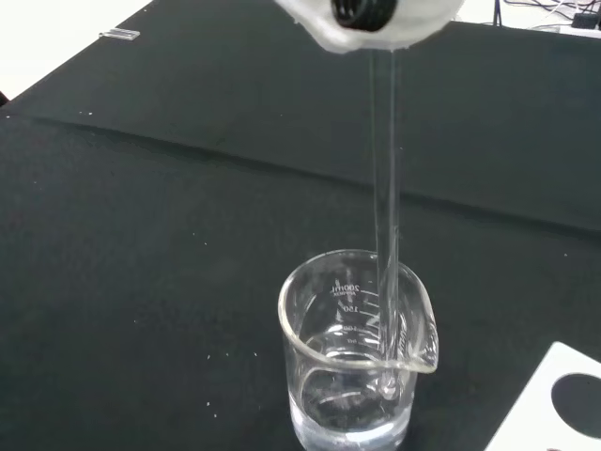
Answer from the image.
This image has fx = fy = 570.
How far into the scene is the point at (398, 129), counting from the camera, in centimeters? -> 52.0 centimeters
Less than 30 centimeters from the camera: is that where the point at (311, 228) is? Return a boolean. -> false
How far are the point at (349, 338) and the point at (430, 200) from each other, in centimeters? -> 17.7 centimeters
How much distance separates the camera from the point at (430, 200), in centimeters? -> 44.7 centimeters
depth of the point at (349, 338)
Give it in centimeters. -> 30.9 centimeters
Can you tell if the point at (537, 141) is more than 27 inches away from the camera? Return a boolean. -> false
